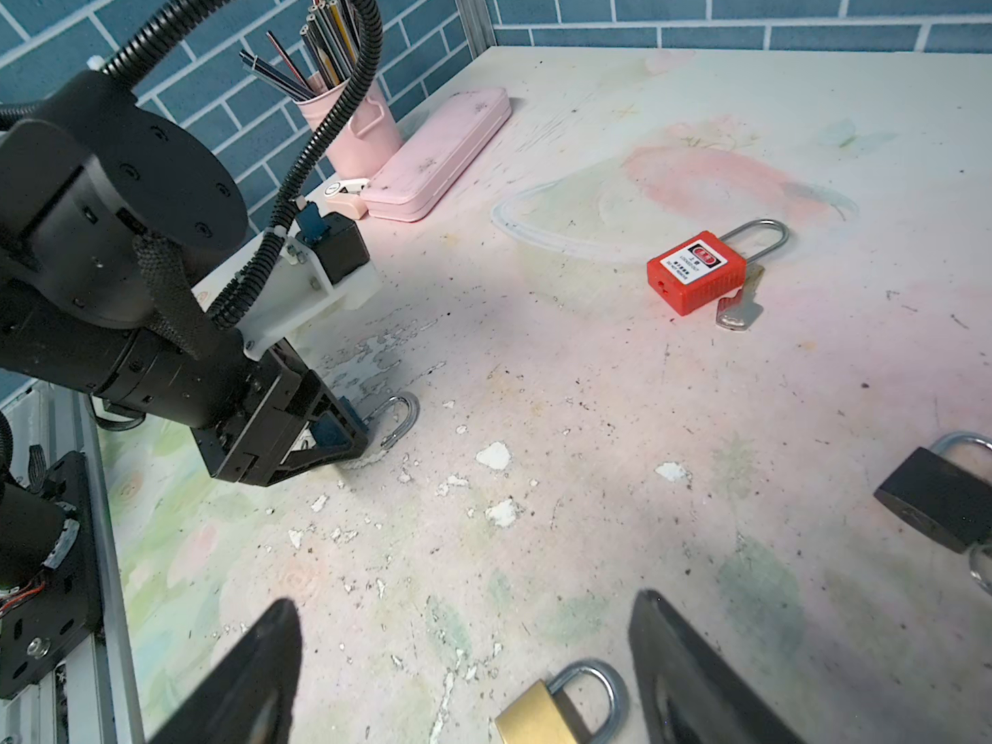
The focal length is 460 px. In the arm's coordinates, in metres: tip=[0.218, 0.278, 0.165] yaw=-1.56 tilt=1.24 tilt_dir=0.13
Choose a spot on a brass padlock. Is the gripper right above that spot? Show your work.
Brass padlock: pixel (543, 715)
Going straight down, the gripper lands at: (576, 721)
Offset right in the picture ≈ -0.012 m
Offset up in the picture ≈ 0.002 m
Picture right, in the arm's axes = (cos(yaw), sin(yaw)) = (cos(-1.56), sin(-1.56)) = (0.011, -1.000)
Picture up, in the arm's axes = (-sin(yaw), cos(yaw)) = (1.000, 0.011)
Move = offset right × picture right + offset up × picture up = -0.012 × (0.011, -1.000) + 0.002 × (1.000, 0.011) = (0.002, 0.012) m
New position = tip + move = (0.218, 0.278) + (0.002, 0.012) = (0.220, 0.290) m
Length of the move = √(0.002² + 0.012²) = 0.012 m
Lined up (within 0.02 m)? 0.012 < 0.02, so yes
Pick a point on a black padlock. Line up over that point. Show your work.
Black padlock: pixel (943, 503)
Going straight down, the gripper lands at: (576, 721)
Offset right in the picture ≈ 0.166 m
Offset up in the picture ≈ 0.059 m
Picture right, in the arm's axes = (cos(yaw), sin(yaw)) = (cos(-1.56), sin(-1.56)) = (0.011, -1.000)
Picture up, in the arm's axes = (-sin(yaw), cos(yaw)) = (1.000, 0.011)
Move = offset right × picture right + offset up × picture up = 0.166 × (0.011, -1.000) + 0.059 × (1.000, 0.011) = (0.061, -0.165) m
New position = tip + move = (0.218, 0.278) + (0.061, -0.165) = (0.279, 0.113) m
Length of the move = √(0.061² + (-0.165)²) = 0.176 m
Lined up before moving (within 0.02 m)? 0.176 ≥ 0.02, so no
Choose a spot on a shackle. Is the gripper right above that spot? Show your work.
Shackle: pixel (402, 414)
Going straight down, the gripper lands at: (576, 721)
Offset right in the picture ≈ -0.093 m
Offset up in the picture ≈ 0.173 m
Picture right, in the arm's axes = (cos(yaw), sin(yaw)) = (cos(-1.56), sin(-1.56)) = (0.011, -1.000)
Picture up, in the arm's axes = (-sin(yaw), cos(yaw)) = (1.000, 0.011)
Move = offset right × picture right + offset up × picture up = -0.093 × (0.011, -1.000) + 0.173 × (1.000, 0.011) = (0.172, 0.095) m
New position = tip + move = (0.218, 0.278) + (0.172, 0.095) = (0.390, 0.373) m
Length of the move = √(0.172² + 0.095²) = 0.196 m
Lined up (within 0.02 m)? 0.196 ≥ 0.02, so no
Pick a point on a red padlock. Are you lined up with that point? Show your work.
Red padlock: pixel (693, 273)
Going straight down, the gripper lands at: (576, 721)
Offset right in the picture ≈ 0.118 m
Offset up in the picture ≈ 0.208 m
Picture right, in the arm's axes = (cos(yaw), sin(yaw)) = (cos(-1.56), sin(-1.56)) = (0.011, -1.000)
Picture up, in the arm's axes = (-sin(yaw), cos(yaw)) = (1.000, 0.011)
Move = offset right × picture right + offset up × picture up = 0.118 × (0.011, -1.000) + 0.208 × (1.000, 0.011) = (0.209, -0.116) m
New position = tip + move = (0.218, 0.278) + (0.209, -0.116) = (0.427, 0.162) m
Length of the move = √(0.209² + (-0.116)²) = 0.239 m
Lined up (within 0.02 m)? 0.239 ≥ 0.02, so no
